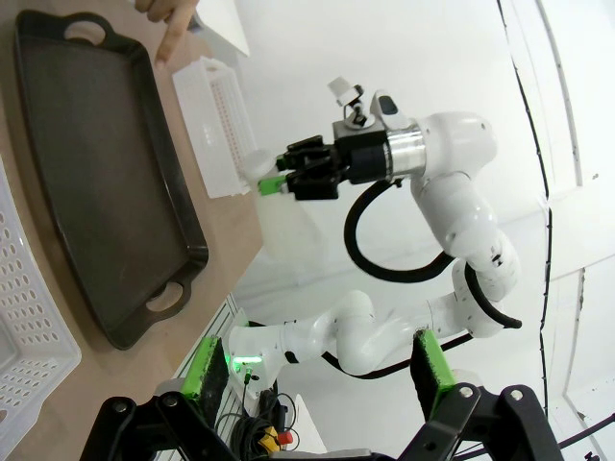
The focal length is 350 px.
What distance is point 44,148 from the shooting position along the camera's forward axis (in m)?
0.283

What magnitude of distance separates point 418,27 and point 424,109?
1.217 ft

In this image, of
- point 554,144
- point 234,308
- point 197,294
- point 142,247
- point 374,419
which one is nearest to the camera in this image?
point 142,247

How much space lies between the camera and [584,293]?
62.89 inches

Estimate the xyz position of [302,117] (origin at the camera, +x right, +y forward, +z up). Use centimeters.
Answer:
(-2.0, 148.6, 51.8)

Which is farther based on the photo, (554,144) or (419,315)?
(554,144)

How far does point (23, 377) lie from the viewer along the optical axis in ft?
0.562

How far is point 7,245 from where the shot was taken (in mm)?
173

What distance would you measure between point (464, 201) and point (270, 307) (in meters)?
1.642

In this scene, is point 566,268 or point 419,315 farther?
point 566,268

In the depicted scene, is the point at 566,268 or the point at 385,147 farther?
the point at 566,268

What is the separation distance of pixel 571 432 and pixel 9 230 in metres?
3.052

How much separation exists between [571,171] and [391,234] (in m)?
1.037

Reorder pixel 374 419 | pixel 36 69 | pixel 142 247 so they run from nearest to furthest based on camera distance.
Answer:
pixel 36 69 → pixel 142 247 → pixel 374 419

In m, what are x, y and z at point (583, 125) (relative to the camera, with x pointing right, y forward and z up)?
(1.387, 1.297, 0.550)

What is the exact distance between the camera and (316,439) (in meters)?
1.365

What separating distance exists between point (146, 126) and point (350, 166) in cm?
31.9

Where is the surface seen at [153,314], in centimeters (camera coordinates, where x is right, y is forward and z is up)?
(-18.5, 38.8, -9.6)

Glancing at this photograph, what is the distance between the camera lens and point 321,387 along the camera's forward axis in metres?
1.962

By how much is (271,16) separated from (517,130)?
1.221 metres

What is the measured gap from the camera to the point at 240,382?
35.66 inches

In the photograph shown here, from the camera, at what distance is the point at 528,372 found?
1.811m

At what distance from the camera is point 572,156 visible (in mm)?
1364
